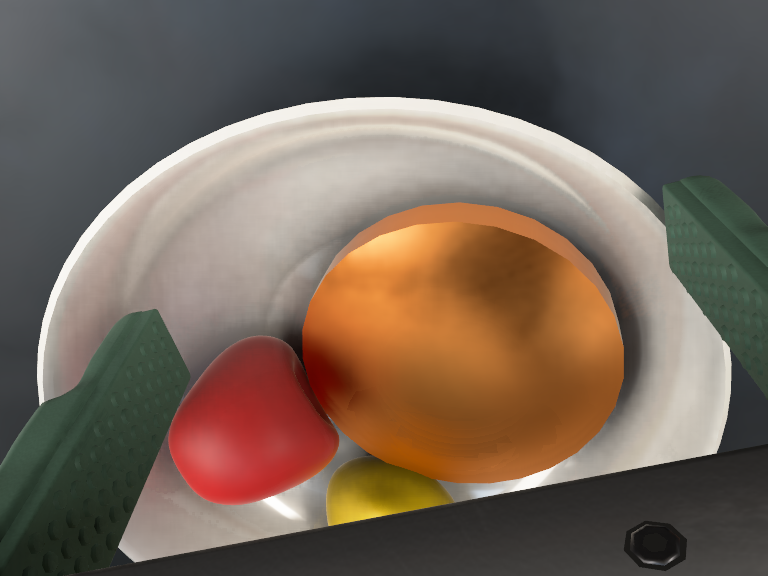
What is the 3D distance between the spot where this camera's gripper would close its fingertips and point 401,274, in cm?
2.6

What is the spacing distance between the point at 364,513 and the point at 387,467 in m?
0.017

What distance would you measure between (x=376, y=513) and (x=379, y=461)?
0.067 ft

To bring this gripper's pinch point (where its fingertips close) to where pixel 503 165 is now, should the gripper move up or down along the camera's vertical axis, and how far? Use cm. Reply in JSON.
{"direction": "up", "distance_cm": 3.0}

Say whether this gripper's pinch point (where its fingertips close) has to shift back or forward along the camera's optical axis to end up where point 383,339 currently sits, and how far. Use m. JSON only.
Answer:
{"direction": "forward", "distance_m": 0.033}

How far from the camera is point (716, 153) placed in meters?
0.192

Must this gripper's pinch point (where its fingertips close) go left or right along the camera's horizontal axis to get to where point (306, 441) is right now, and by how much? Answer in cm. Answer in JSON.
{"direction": "left", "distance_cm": 2.6}

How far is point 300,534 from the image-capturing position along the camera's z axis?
2.65 inches

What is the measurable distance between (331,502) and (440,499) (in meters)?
0.034

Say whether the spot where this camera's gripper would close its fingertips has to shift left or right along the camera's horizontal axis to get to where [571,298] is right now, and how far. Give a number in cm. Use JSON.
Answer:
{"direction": "right", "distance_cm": 4.2}

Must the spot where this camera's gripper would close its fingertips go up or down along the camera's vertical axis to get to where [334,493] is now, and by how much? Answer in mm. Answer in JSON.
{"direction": "down", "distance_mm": 64}

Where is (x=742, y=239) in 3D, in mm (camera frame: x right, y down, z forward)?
(59, -8, 113)

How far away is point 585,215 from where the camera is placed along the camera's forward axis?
17.4 cm

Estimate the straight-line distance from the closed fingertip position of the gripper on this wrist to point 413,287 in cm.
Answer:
2.6

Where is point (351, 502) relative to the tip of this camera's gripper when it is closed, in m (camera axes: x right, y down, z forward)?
(-0.015, 0.065, 0.057)

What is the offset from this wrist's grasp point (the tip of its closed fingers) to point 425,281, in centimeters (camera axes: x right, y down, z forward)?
(0.5, -0.2, 2.5)

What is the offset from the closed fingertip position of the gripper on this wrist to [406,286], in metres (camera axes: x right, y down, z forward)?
(0.001, 0.000, 0.026)

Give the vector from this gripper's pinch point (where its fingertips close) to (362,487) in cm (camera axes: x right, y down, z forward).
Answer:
(-1.2, 6.1, 5.7)

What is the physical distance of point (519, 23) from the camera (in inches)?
6.92

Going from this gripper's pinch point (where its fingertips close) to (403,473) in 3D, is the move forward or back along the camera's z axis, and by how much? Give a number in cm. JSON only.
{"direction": "forward", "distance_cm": 6.2}
